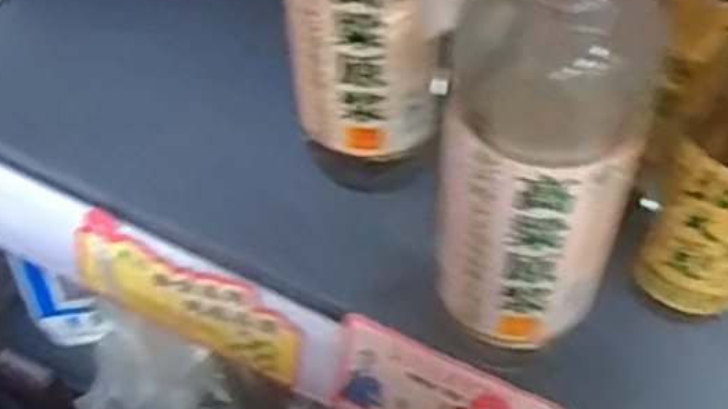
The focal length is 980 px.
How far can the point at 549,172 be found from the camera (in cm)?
29.5

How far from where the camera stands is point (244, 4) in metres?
0.59

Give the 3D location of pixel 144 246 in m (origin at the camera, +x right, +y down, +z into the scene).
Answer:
(-0.099, 0.020, 0.456)

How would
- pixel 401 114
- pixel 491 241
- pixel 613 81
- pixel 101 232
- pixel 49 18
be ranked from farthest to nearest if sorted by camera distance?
1. pixel 49 18
2. pixel 101 232
3. pixel 401 114
4. pixel 491 241
5. pixel 613 81

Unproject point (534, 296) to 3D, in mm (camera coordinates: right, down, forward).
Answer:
(62, 33, 350)

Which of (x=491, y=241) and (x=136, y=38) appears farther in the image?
(x=136, y=38)

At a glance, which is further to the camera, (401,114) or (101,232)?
(101,232)

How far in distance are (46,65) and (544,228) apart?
1.127 feet

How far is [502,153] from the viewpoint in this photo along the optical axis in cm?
29.8

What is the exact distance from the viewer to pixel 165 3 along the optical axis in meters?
0.57

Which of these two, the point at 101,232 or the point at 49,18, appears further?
the point at 49,18

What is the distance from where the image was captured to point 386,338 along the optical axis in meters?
0.41

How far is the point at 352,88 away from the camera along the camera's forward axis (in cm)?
40.2

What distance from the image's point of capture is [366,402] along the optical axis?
424 millimetres

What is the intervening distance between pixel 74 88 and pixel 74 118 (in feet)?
0.06

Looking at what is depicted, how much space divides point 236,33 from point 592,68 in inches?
13.79

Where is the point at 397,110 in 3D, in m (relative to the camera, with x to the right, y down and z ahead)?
(0.015, -0.038, 0.412)

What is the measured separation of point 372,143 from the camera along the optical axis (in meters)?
0.43

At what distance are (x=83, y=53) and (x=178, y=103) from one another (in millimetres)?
62

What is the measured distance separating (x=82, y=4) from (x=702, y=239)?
36.0 cm

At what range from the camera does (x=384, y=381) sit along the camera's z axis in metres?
0.42

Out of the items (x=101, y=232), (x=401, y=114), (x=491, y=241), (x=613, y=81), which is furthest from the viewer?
(x=101, y=232)
